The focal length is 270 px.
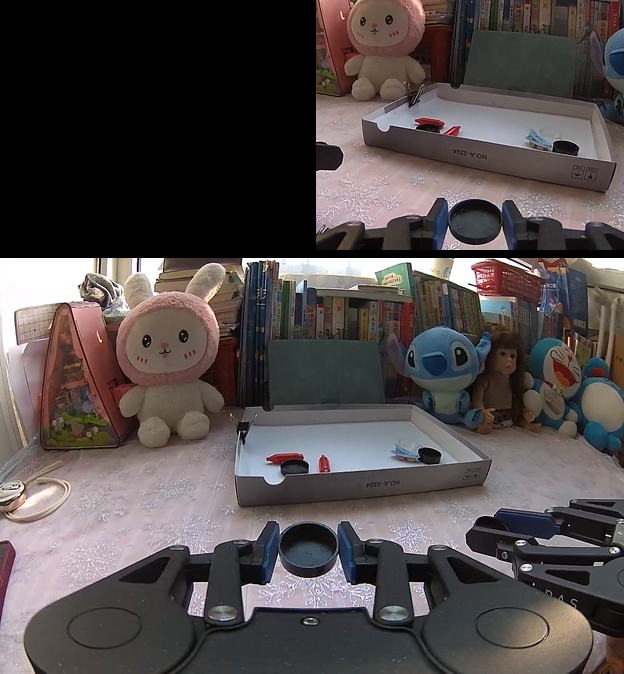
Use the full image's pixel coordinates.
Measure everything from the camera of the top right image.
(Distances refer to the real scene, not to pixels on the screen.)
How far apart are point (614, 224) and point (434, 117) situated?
1.003 feet

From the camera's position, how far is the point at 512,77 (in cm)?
51.4

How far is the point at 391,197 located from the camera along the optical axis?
0.244m

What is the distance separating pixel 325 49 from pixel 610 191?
597mm

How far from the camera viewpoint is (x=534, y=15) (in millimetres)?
546

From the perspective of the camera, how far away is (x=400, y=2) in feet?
1.526

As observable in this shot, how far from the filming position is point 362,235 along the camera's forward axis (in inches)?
3.19

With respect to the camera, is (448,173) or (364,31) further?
(364,31)

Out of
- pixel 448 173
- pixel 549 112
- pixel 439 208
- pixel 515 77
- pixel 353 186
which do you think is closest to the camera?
pixel 439 208

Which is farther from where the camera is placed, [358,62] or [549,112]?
[358,62]

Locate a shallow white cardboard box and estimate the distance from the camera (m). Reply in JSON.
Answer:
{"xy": [484, 159], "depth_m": 0.283}

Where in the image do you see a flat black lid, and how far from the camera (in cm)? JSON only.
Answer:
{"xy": [474, 225], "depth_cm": 13.8}

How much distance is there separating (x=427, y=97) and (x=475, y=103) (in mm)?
89

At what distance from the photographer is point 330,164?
0.555 ft

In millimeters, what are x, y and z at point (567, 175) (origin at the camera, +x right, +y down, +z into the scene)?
(98, 49, 258)

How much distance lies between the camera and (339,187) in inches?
9.87

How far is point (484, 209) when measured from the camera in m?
0.147

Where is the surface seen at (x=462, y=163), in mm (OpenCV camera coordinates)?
(-8, 41, 294)

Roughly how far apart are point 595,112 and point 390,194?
1.112 feet
